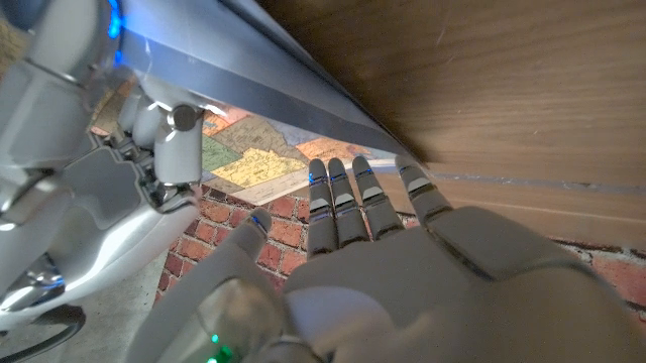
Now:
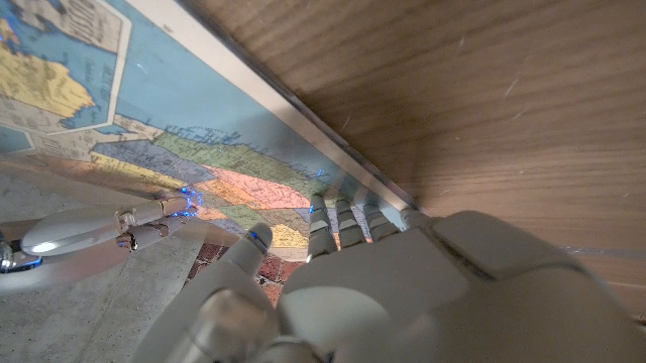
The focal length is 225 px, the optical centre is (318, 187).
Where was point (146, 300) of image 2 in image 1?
hidden
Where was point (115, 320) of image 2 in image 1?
hidden
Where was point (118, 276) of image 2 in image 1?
hidden
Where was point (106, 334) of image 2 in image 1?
hidden
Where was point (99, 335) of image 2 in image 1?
hidden
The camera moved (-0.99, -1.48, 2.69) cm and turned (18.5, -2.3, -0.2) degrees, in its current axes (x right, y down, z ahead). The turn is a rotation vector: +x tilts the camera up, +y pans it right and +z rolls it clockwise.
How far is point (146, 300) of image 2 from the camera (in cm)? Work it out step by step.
Match in image 1: hidden, so can't triangulate
Depth ≈ 76.4 cm
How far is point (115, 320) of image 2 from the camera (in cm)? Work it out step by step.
Match in image 1: hidden, so can't triangulate
Depth ≈ 70.0 cm
